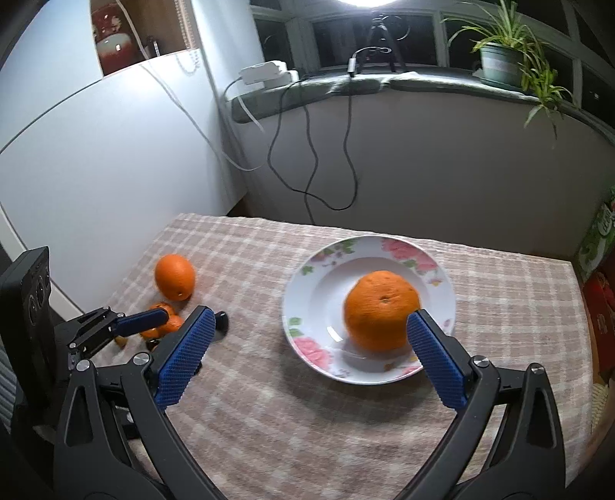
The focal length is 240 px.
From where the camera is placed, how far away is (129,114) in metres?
0.35

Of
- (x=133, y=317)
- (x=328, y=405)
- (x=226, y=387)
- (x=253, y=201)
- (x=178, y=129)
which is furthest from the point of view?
(x=253, y=201)

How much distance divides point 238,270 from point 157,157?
369mm

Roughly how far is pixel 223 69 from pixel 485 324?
84.7 cm

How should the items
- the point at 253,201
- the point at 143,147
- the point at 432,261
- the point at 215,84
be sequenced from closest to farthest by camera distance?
the point at 432,261
the point at 143,147
the point at 215,84
the point at 253,201

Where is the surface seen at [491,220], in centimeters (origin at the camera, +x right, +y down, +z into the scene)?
(49.9, -5.9, 50.6)

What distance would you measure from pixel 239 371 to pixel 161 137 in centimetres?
53.1

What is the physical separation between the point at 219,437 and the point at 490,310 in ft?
1.07

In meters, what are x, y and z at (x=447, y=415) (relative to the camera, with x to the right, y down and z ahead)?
(0.128, 0.159, 0.146)

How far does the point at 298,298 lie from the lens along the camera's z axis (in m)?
0.25

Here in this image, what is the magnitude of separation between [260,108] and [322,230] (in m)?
0.40

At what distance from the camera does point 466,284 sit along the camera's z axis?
0.24 m

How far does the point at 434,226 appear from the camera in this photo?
23.62 inches

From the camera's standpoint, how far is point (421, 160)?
1.615 ft

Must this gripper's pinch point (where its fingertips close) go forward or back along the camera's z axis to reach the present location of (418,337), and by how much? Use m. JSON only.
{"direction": "back", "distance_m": 0.035}

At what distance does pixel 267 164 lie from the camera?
2.154 feet

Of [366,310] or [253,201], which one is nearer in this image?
[366,310]

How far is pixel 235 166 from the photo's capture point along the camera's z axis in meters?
0.71

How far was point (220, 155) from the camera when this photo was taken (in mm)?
644

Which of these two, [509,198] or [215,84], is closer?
[509,198]

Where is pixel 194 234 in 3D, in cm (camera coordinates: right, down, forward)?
(-22.9, -1.7, 43.5)

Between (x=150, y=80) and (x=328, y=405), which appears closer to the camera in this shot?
(x=328, y=405)

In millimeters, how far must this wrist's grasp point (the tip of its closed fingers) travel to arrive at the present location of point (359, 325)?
79

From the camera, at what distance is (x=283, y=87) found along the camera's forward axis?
1.627ft

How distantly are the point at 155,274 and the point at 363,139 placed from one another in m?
0.51

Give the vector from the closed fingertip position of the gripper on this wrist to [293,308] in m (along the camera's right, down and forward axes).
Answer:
(-0.017, 0.033, 0.113)

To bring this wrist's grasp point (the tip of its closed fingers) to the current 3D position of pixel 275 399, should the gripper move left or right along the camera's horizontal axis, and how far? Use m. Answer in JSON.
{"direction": "left", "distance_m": 0.034}
